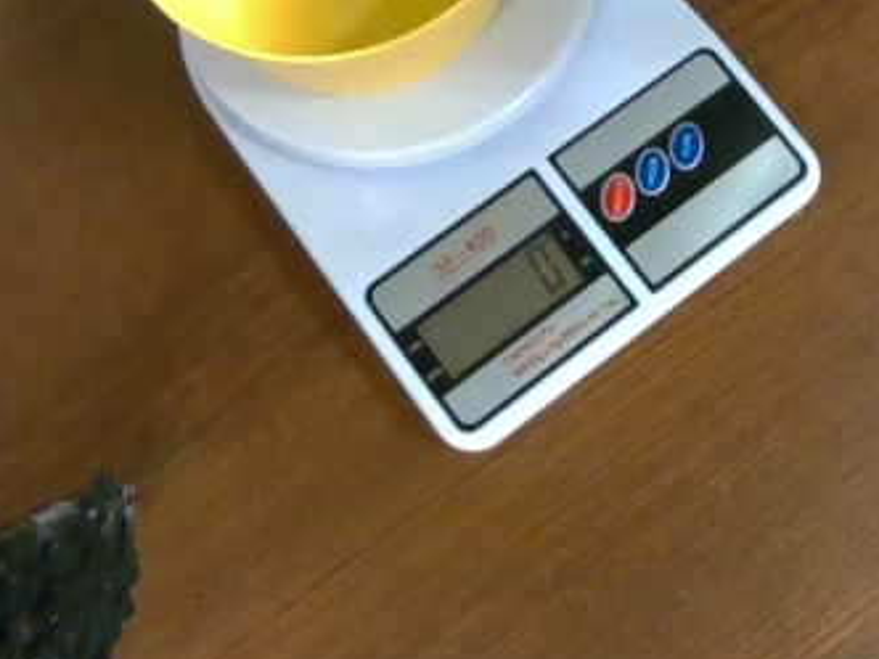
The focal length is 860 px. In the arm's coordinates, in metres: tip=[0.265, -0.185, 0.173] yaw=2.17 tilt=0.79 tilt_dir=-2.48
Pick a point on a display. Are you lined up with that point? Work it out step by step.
Display: at (504, 289)
Going straight down, the gripper lands at: (574, 539)
Offset right in the image ≈ -0.021 m
Offset up in the image ≈ 0.075 m
Image right, in the arm's axes = (cos(yaw), sin(yaw)) = (cos(2.17), sin(2.17)) = (-0.564, 0.826)
Image up, in the arm's axes = (-sin(yaw), cos(yaw)) = (-0.826, -0.564)
Move = offset right × image right + offset up × image up = -0.021 × (-0.564, 0.826) + 0.075 × (-0.826, -0.564) = (-0.050, -0.060) m
Goal = tip + move = (0.265, -0.185) + (-0.050, -0.060) = (0.215, -0.245) m
Length of the move = √((-0.050)² + (-0.060)²) = 0.078 m
Lined up (within 0.02 m)? 0.078 ≥ 0.02, so no
